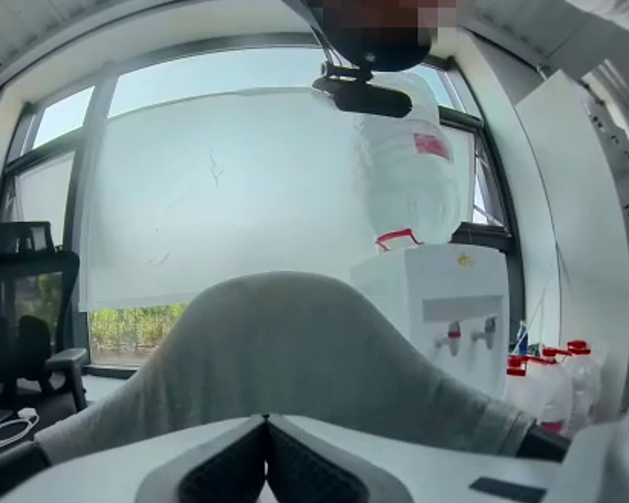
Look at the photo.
how far is it point (216,110) to the grey backrest at (297,352)
I need it in m. Return JSON.
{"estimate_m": 1.434}

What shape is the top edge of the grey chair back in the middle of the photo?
It is a rounded, arch-like curve.

Let me know the depth of the grey backrest at (297,352). I need it in m. Return JSON.
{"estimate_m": 0.293}

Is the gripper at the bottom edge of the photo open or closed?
Closed, or very nearly so

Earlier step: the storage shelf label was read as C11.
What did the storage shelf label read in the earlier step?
C11

Say the depth of point (430,228). I need it in m. Return JSON.
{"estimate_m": 0.557}

For this image, determine the depth of point (221,269). I need it in m. Return JSON.
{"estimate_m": 1.028}

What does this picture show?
A wide-angle view of a room with a grey-covered chair in front of a large window with a lowered white blind, next to a white water dispenser with a big clear bottle on top.

